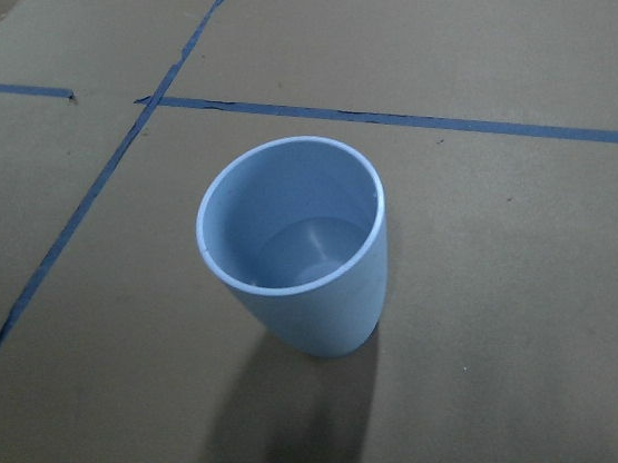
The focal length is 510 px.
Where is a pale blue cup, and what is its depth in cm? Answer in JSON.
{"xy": [291, 226], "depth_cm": 27.8}
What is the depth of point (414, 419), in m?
0.253
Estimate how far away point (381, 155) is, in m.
0.356
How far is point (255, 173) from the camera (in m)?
0.239
